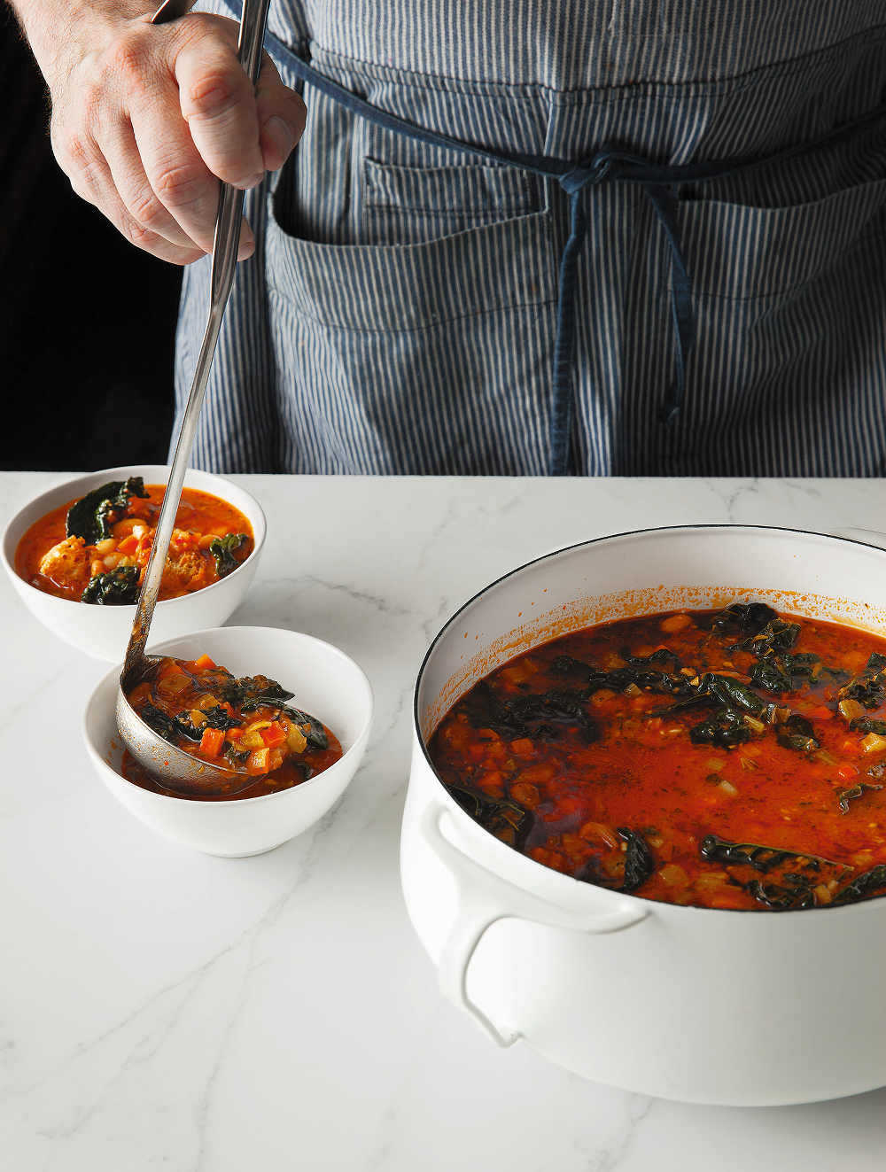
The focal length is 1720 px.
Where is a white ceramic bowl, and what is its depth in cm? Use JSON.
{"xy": [247, 815], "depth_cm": 75.6}
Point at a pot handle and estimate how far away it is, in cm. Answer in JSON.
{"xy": [493, 908], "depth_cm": 63.0}
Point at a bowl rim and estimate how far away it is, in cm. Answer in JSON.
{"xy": [235, 801], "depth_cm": 75.6}
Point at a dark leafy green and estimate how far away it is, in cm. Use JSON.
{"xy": [776, 871], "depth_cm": 70.5}
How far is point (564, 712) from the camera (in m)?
0.793
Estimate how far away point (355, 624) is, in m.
0.971
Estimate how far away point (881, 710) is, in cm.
79.6
